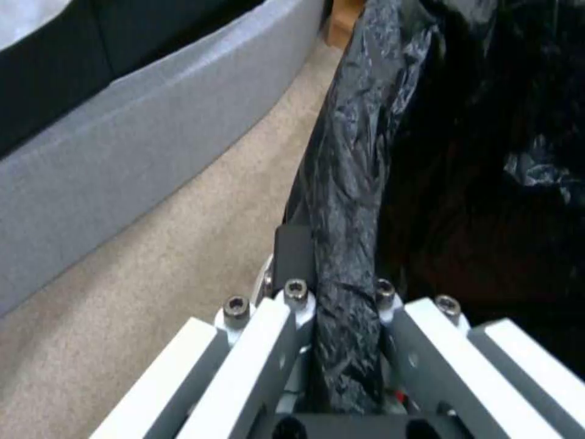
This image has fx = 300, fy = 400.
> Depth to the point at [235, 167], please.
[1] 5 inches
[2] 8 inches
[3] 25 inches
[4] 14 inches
[3] 25 inches
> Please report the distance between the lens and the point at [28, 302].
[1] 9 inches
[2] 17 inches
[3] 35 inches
[2] 17 inches
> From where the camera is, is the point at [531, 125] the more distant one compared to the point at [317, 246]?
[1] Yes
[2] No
[1] Yes
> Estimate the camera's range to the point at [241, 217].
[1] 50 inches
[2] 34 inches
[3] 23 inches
[3] 23 inches
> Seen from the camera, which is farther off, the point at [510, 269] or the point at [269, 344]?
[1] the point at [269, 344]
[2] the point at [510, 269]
[2] the point at [510, 269]
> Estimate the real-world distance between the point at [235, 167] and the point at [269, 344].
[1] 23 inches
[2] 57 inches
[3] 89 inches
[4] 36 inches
[1] 23 inches
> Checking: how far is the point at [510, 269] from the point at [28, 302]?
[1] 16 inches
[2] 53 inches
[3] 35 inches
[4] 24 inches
[4] 24 inches
